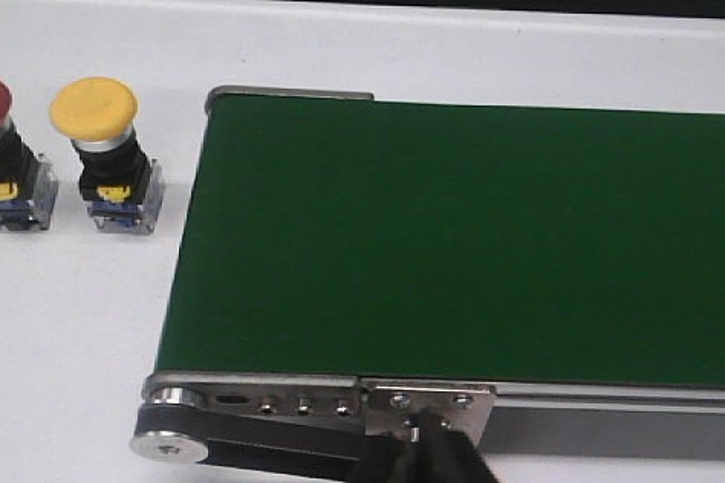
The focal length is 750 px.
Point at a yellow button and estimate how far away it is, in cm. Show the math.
Pixel: (94, 107)
Edges: (51, 109), (136, 109)
Apparent span = 136 − 51 = 85 px
Physical span ≈ 3.7 cm
Distance = focal length × physical span / apparent span = 750 × 3.7 / 85 = 32.6 cm
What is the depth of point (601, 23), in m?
0.516
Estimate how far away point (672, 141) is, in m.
0.362
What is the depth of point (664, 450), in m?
0.351
